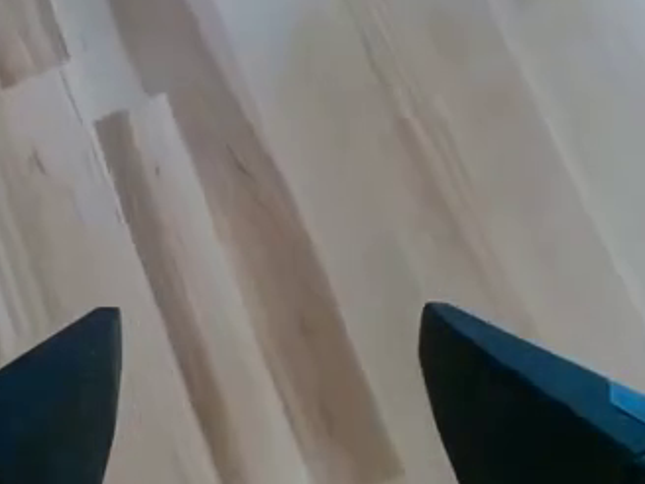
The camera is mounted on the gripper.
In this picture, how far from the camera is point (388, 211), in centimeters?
Roughly 34.2 centimeters from the viewpoint.

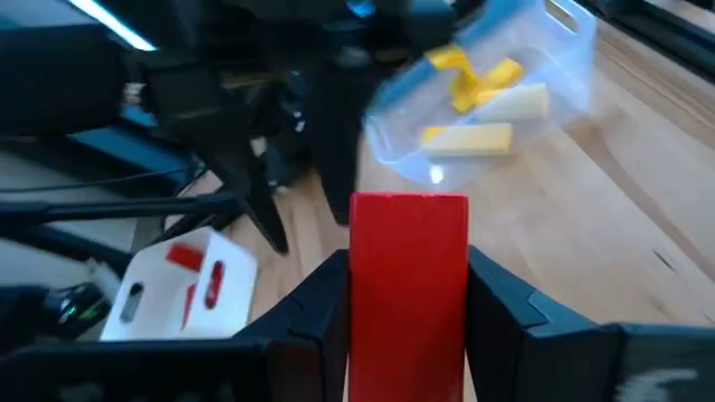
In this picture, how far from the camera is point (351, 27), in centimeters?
Roughly 16.5 centimeters from the viewpoint.

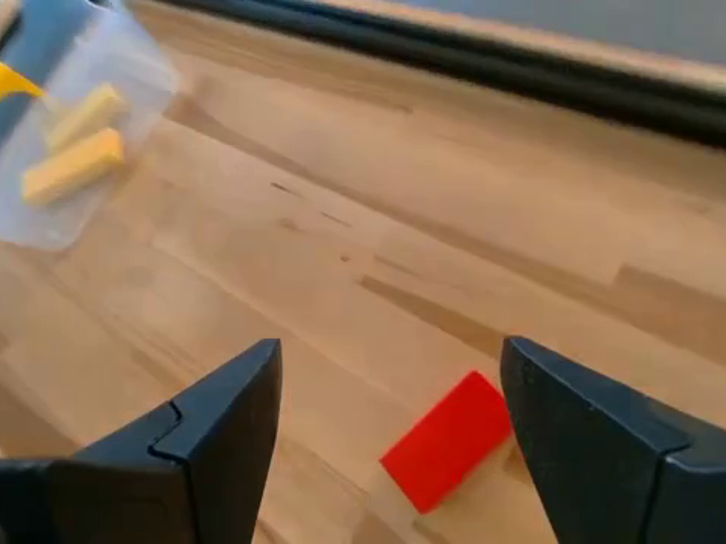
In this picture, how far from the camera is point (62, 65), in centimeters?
Roughly 46.4 centimeters from the viewpoint.

